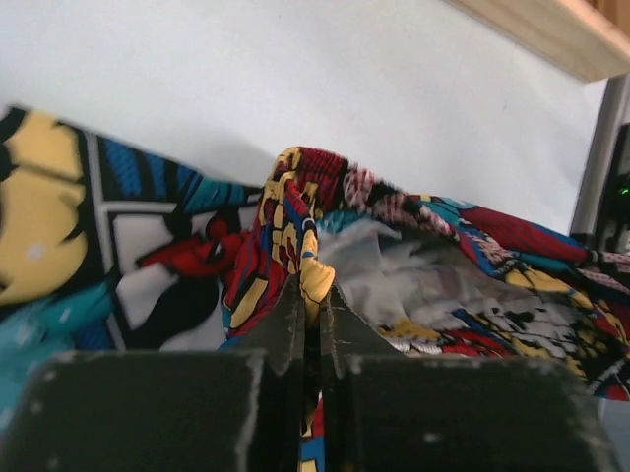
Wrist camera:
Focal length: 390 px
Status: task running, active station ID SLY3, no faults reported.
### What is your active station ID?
SLY3

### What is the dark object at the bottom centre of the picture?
Your gripper's fingers

### Is it the spot at pixel (401, 25) or the point at (295, 211) that's closer to the camera?
The point at (295, 211)

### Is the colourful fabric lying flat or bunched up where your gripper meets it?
Bunched up

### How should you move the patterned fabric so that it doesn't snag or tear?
Grip firmly and lift slowly

